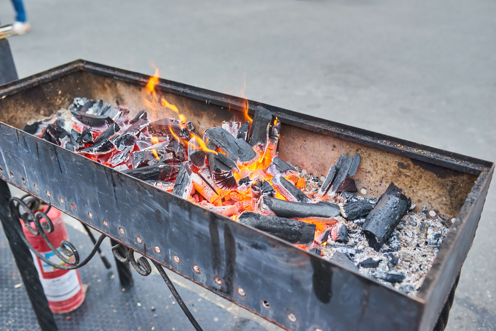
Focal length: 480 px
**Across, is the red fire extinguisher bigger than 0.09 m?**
Yes.

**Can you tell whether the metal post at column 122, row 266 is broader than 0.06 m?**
No.

